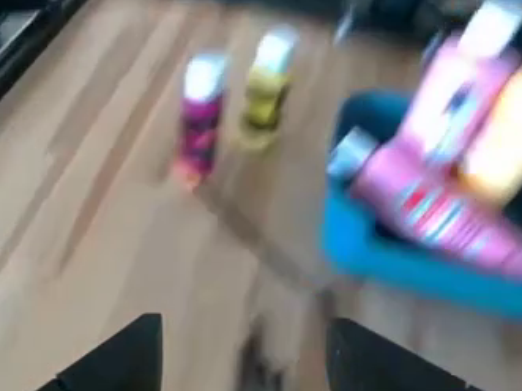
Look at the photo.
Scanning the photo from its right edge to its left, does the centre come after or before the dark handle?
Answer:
before
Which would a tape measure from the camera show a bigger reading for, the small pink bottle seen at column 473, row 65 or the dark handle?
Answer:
the dark handle
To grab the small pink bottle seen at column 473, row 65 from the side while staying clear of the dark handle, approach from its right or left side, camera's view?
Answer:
right
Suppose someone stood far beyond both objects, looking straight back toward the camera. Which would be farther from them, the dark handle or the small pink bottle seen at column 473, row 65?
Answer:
the small pink bottle
